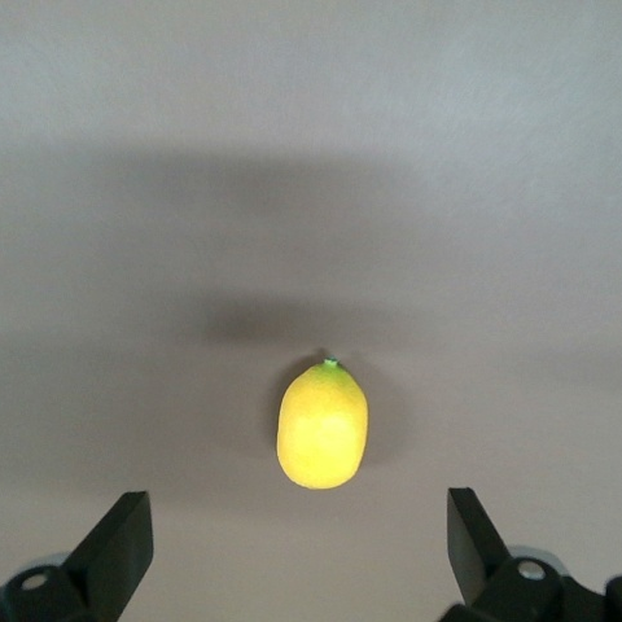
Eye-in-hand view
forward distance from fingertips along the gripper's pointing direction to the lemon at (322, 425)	14.7 cm
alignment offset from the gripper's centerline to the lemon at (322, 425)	right 0.5 cm, then down 2.8 cm
